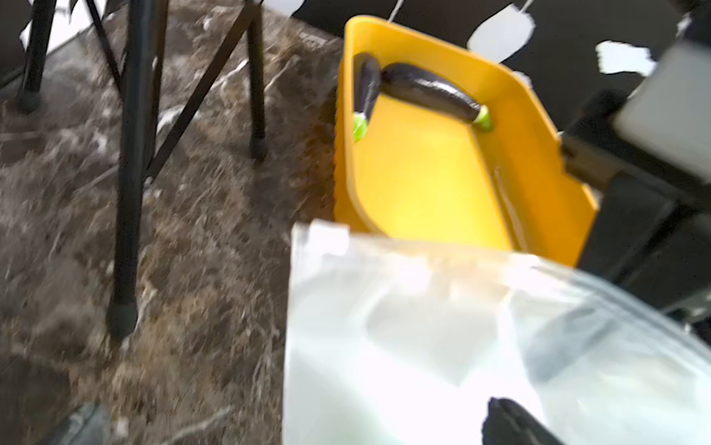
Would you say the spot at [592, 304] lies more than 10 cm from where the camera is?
Yes
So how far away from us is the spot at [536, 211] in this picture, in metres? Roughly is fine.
0.48 m
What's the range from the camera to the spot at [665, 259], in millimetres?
153 mm
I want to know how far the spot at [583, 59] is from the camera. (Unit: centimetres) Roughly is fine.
68 cm
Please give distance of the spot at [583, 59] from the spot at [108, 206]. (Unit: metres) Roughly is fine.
0.70 m
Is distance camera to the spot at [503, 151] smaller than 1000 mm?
Yes
